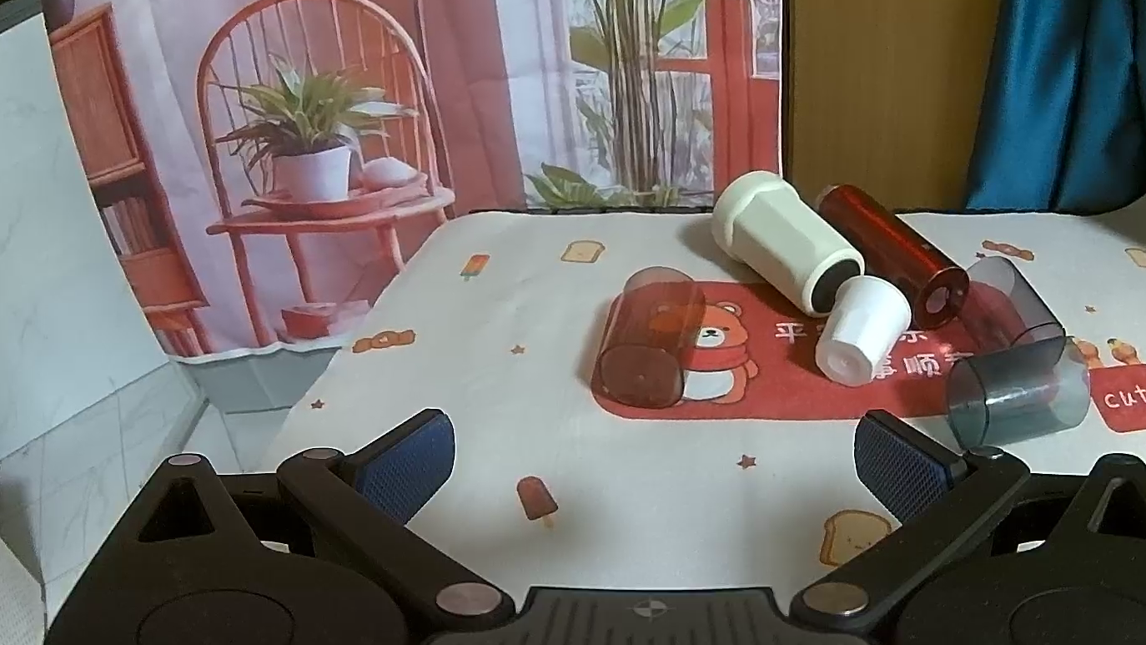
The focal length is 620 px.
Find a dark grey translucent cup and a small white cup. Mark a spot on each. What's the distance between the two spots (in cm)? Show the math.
Dark grey translucent cup: at (1018, 385), depth ≈ 35.8 cm
Small white cup: at (862, 335), depth ≈ 43.0 cm
Gap across the image ≈ 9.6 cm
Depth gap = 43.0 - 35.8 = 7.2 cm
Total distance = sqrt(gap across the image^2 + depth gap^2) = sqrt(9.6^2 + 7.2^2) = 12.0 cm
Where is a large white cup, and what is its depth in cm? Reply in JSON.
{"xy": [788, 249], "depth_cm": 51.5}
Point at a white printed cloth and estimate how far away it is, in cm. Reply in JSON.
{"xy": [513, 304], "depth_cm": 57.5}
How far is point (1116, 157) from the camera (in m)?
0.599
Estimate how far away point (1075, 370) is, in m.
0.357
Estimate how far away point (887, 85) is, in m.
0.735
